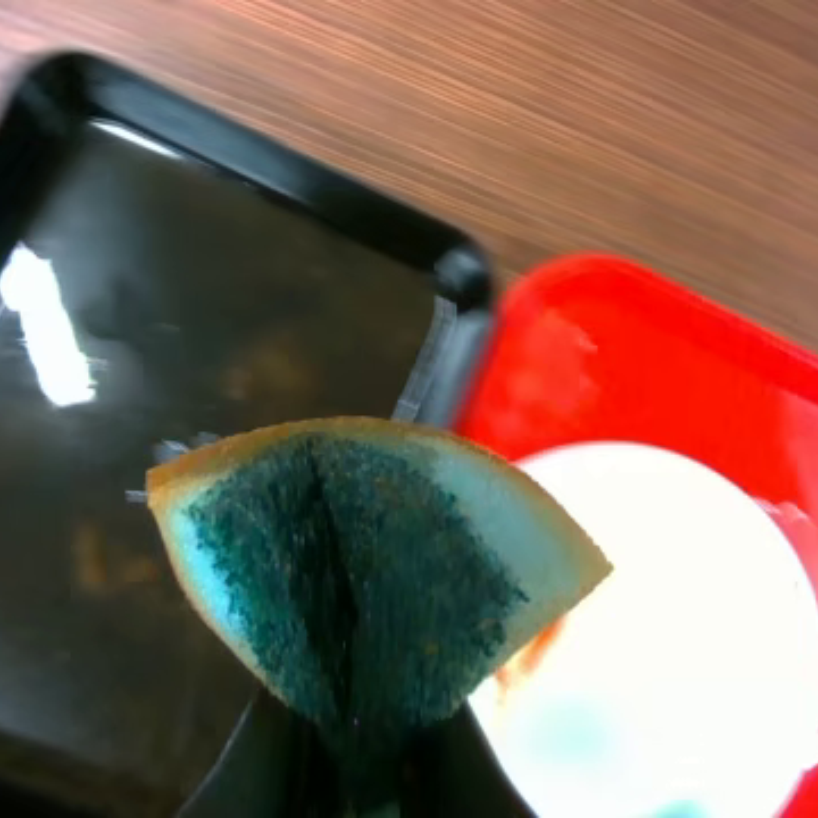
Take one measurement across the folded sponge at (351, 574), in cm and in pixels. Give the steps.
Actual size: about 3.2 cm
Edge pixels: (241, 661), (499, 460)
Apparent size = sqrt((499 - 241)^2 + (661 - 460)^2) = 327 px
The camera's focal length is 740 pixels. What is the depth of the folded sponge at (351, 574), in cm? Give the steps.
Distance from the camera = focal length * actual size / apparent size = 740 * 3.2 / 327 = 7.2 cm
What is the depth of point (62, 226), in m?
0.289
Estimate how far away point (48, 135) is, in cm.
28.0
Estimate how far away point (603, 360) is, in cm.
31.7
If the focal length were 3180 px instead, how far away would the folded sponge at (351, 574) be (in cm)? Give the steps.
Distance from the camera = focal length * actual size / apparent size = 3180 * 3.2 / 327 = 31.1 cm
